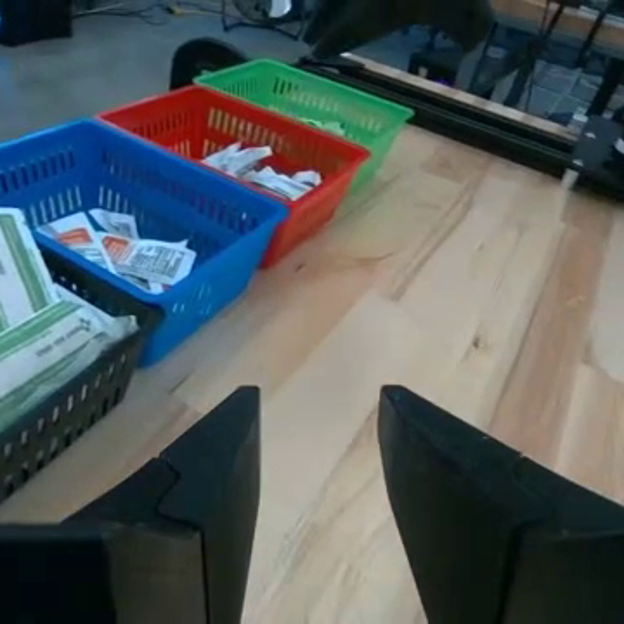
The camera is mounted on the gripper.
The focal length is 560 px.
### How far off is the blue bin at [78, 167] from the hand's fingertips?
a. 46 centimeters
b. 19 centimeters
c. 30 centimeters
c. 30 centimeters

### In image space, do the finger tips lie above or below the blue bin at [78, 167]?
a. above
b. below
b. below

